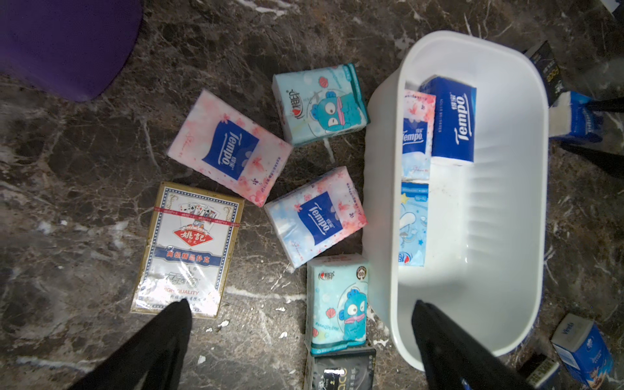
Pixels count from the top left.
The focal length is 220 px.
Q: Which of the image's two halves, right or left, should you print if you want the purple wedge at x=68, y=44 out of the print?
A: Right.
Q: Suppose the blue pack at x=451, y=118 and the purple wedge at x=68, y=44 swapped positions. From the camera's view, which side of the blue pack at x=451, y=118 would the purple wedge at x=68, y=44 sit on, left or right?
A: Right.
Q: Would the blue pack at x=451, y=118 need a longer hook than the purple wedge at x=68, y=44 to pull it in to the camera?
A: Yes.
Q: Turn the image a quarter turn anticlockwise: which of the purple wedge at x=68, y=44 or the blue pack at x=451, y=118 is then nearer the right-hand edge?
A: The blue pack.
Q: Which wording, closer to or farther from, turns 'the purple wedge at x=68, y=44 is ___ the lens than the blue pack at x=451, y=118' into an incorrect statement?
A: Farther from.
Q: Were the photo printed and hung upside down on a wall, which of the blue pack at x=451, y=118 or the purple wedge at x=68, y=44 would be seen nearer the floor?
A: The purple wedge.
